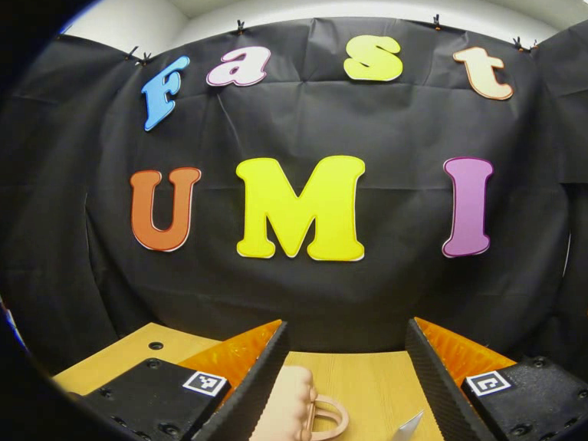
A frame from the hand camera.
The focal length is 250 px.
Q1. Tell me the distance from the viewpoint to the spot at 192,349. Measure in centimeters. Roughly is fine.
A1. about 58cm

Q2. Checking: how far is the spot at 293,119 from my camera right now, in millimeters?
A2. about 560mm

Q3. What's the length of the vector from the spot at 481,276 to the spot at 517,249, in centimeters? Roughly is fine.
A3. about 14cm

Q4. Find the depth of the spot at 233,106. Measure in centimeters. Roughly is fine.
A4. about 60cm

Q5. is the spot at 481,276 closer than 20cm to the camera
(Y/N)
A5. N

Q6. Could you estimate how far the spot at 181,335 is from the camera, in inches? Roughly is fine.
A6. about 25in

